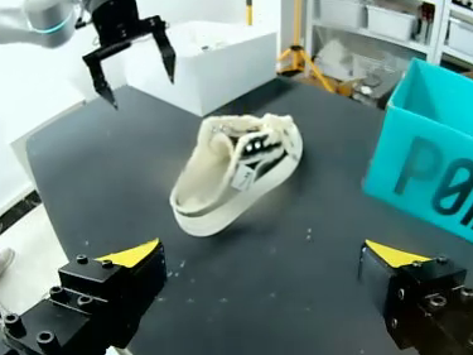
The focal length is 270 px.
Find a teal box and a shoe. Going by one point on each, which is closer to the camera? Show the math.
Teal box: pixel (467, 159), depth: about 26.4 cm
Shoe: pixel (245, 156), depth: about 34.6 cm
Depths: 26.4 < 34.6
Closer to the camera: teal box
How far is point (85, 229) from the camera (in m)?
0.33
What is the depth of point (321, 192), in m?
0.40
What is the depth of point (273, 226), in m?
0.35
